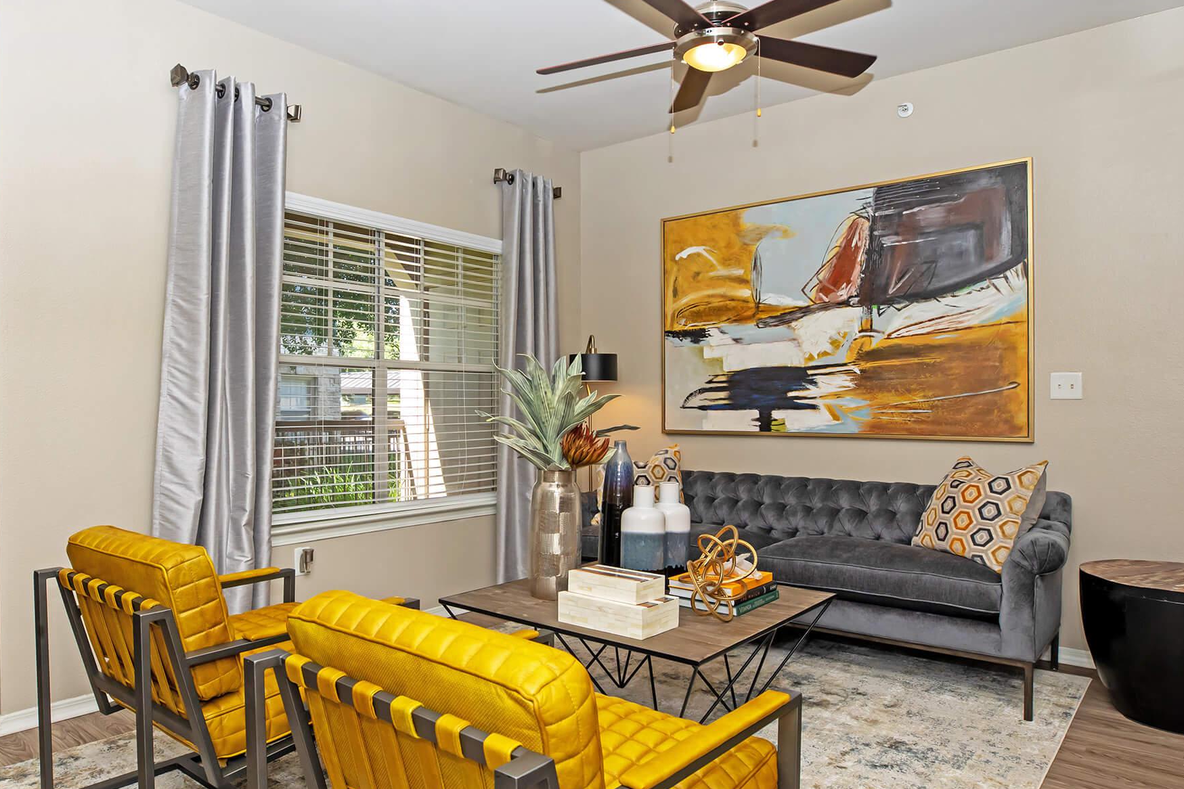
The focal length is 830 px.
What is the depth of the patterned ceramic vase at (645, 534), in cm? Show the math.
Edges: (644, 484), (642, 570)
True size ≈ 29.5 cm
Apparent size = √((644 - 642)² + (570 - 484)²) = 86 px
Distance = focal length × true size / apparent size = 830 × 29.5 / 86 = 284.7 cm
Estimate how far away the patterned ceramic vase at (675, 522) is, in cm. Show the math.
Edges: (669, 480), (681, 571)
True size ≈ 32.6 cm
Apparent size = √((681 - 669)² + (571 - 480)²) = 92 px
Distance = focal length × true size / apparent size = 830 × 32.6 / 92 = 294.1 cm
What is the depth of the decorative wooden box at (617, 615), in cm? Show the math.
Edges: (557, 612), (678, 619)
True size ≈ 36.4 cm
Apparent size = √((678 - 557)² + (619 - 612)²) = 121 px
Distance = focal length × true size / apparent size = 830 × 36.4 / 121 = 249.7 cm
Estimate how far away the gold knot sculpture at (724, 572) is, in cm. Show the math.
Edges: (734, 526), (695, 609)
True size ≈ 29.6 cm
Apparent size = √((734 - 695)² + (609 - 526)²) = 92 px
Distance = focal length × true size / apparent size = 830 × 29.6 / 92 = 267.0 cm
